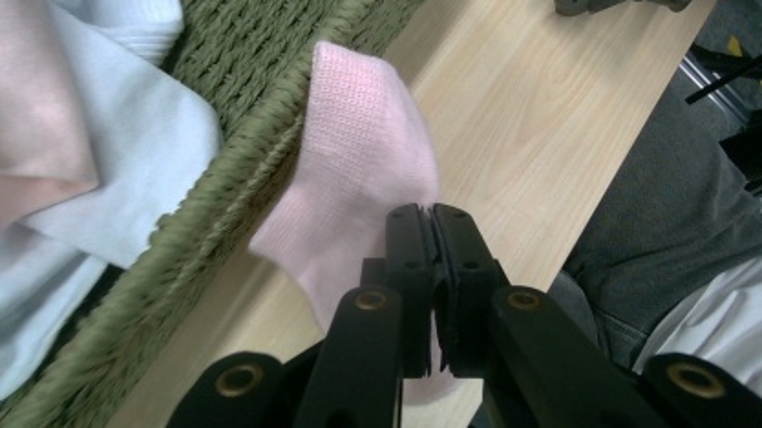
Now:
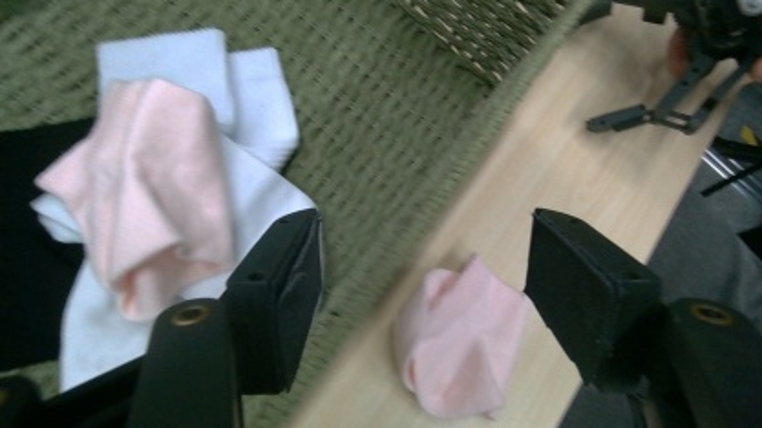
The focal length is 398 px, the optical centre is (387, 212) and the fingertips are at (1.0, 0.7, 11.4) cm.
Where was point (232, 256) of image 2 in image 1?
[94, 174]
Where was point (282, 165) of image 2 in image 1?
[160, 55]
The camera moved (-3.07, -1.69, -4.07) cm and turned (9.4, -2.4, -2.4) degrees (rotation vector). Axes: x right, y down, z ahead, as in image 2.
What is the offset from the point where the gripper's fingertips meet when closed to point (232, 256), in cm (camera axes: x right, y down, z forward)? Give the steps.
Match in image 1: (94, 174)
Lens distortion: small
Corrected for the turn = (94, 174) rotated by (-9.4, 2.4, 2.4) degrees = (121, 228)
Parallax in x = 121 - 232 = -111 px
Pixels from centre = 121 - 387 = -266 px
Depth = (focal length · move right - pixels from centre · move ahead) / parallax = (398 · (-3.07) - (-266) · (-4.07)) / (-111) = (-1221.86 - 1082.62) / (-111) = -2304.48 / (-111) = 20.8 cm
Right of the camera = (x - centre x) · depth / focal length = (232 - 387) · 20.8 / 398 = -8.1 cm
Down from the camera = (y - centre y) · depth / focal length = (256 - 212) · 20.8 / 398 = 2.3 cm
From the fingertips = (right, down, depth) - fingertips = (-8.1, 2.3, 20.8) - (1.0, 0.7, 11.4) = (-9.1, 1.6, 9.4) cm
Between the fingers? no
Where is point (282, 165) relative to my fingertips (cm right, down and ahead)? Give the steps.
Match in image 1: (160, 55)
Lens distortion: small
Corrected for the turn = (160, 55) rotated by (-9.4, 2.4, 2.4) degrees = (197, 121)
Parallax in x = 197 - 282 = -85 px
Pixels from centre = 197 - 387 = -190 px
Depth = (focal length · move right - pixels from centre · move ahead) / parallax = (398 · (-3.07) - (-190) · (-4.07)) / (-85) = (-1221.86 - 773.3) / (-85) = -1995.16 / (-85) = 23.5 cm
Right of the camera = (x - centre x) · depth / focal length = (282 - 387) · 23.5 / 398 = -6.2 cm
Down from the camera = (y - centre y) · depth / focal length = (165 - 212) · 23.5 / 398 = -2.8 cm
From the fingertips = (right, down, depth) - fingertips = (-6.2, -2.8, 23.5) - (1.0, 0.7, 11.4) = (-7.2, -3.5, 12.1) cm
Between the fingers? no
